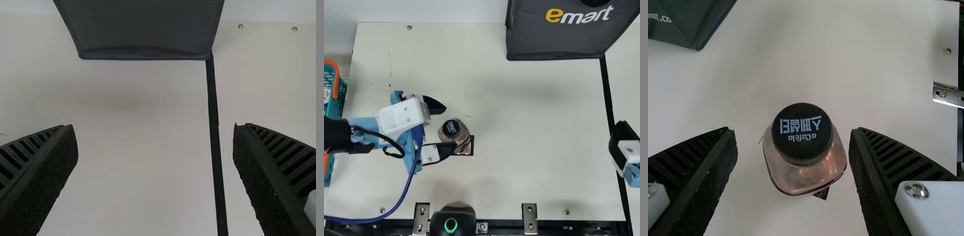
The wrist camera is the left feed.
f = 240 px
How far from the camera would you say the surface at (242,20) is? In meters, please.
0.59 m
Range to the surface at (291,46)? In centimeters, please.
55 cm
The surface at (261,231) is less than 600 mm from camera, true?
yep
